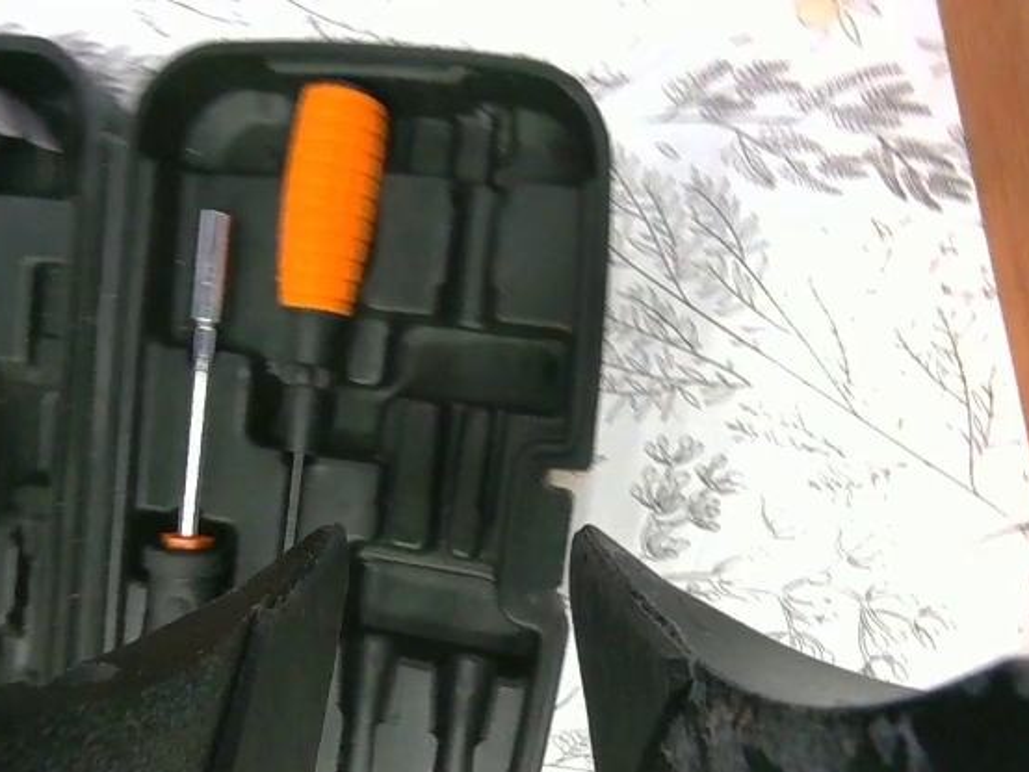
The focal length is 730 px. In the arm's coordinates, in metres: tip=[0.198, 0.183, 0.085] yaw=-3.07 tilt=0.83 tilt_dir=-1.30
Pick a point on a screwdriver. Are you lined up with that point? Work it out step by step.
Screwdriver: pixel (338, 128)
Spot straight below the gripper: (500, 509)
Gap right in the picture ≈ -0.045 m
Gap up in the picture ≈ 0.107 m
Picture right, in the arm's axes = (cos(yaw), sin(yaw)) = (cos(-3.07), sin(-3.07)) = (-0.997, -0.072)
Picture up, in the arm's axes = (-sin(yaw), cos(yaw)) = (0.072, -0.997)
Move = gap right × picture right + gap up × picture up = -0.045 × (-0.997, -0.072) + 0.107 × (0.072, -0.997) = (0.053, -0.103) m
Target = tip + move = (0.198, 0.183) + (0.053, -0.103) = (0.251, 0.080) m
Distance to move = √(0.053² + (-0.103)²) = 0.116 m
Lined up (within 0.02 m)? 0.116 ≥ 0.02, so no
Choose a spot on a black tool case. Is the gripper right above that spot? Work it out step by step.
Black tool case: pixel (467, 388)
Spot straight below the gripper: (500, 509)
Gap right in the picture ≈ -0.013 m
Gap up in the picture ≈ 0.034 m
Picture right, in the arm's axes = (cos(yaw), sin(yaw)) = (cos(-3.07), sin(-3.07)) = (-0.997, -0.072)
Picture up, in the arm's axes = (-sin(yaw), cos(yaw)) = (0.072, -0.997)
Move = gap right × picture right + gap up × picture up = -0.013 × (-0.997, -0.072) + 0.034 × (0.072, -0.997) = (0.015, -0.033) m
Target = tip + move = (0.198, 0.183) + (0.015, -0.033) = (0.213, 0.150) m
Distance to move = √(0.015² + (-0.033)²) = 0.036 m
Lined up (within 0.02 m)? 0.036 ≥ 0.02, so no
